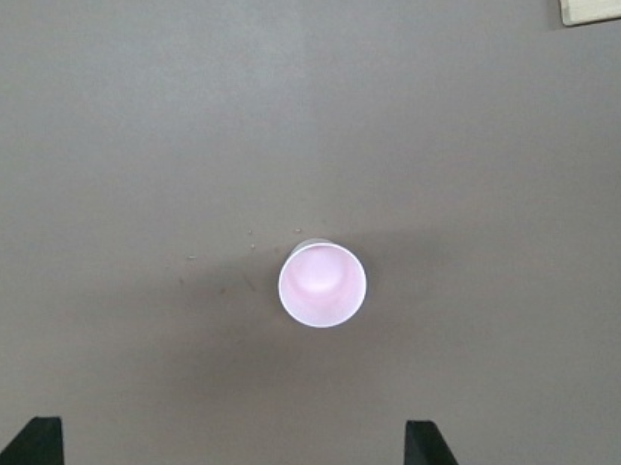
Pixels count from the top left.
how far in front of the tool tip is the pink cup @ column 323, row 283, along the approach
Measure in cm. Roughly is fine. 42cm
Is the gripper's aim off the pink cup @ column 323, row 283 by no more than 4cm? no
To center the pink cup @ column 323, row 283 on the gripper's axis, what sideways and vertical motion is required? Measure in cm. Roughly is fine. 6cm to the right and 4cm down
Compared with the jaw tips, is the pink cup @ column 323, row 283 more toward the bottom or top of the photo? top
